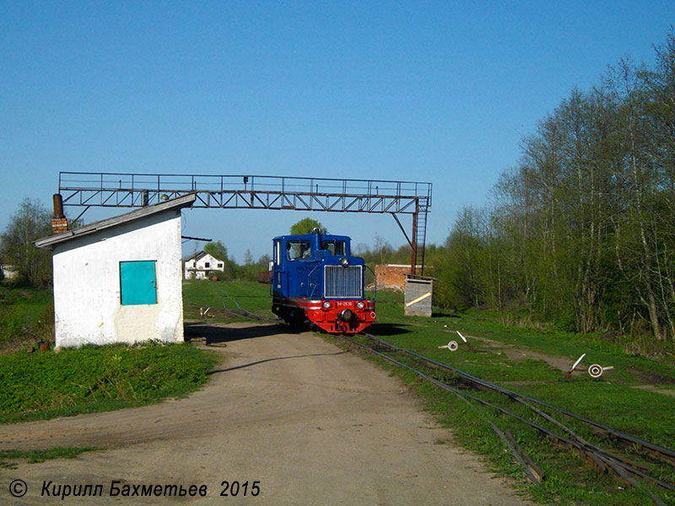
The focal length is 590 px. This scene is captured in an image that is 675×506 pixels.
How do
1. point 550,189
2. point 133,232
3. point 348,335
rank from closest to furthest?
1. point 133,232
2. point 348,335
3. point 550,189

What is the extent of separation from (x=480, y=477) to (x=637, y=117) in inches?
802

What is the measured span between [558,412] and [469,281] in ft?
114

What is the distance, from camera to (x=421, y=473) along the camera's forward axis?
6.80 metres

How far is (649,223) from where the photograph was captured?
21.6 m

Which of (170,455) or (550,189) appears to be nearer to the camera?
(170,455)

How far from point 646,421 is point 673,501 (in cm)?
385

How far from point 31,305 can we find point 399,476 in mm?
44328

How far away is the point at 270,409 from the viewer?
1034 cm

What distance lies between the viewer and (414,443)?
8203 mm

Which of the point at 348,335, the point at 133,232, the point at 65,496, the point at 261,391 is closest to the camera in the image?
the point at 65,496

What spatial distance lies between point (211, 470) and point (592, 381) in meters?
9.48

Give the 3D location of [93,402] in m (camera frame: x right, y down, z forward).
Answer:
(-4.64, 2.85, 11.30)

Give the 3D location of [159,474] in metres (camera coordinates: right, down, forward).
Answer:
(-2.00, 2.48, 6.66)

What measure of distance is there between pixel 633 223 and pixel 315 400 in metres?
16.8

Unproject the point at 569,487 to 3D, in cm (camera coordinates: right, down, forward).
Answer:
(239, 241, 613)

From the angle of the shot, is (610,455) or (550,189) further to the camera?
(550,189)

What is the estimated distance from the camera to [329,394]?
38.3 ft

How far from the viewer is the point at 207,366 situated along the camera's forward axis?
14.5 metres

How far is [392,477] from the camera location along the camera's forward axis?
6.63 metres

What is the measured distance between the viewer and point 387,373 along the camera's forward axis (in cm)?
1405

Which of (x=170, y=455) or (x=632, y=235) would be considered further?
(x=632, y=235)

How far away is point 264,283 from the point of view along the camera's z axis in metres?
75.8
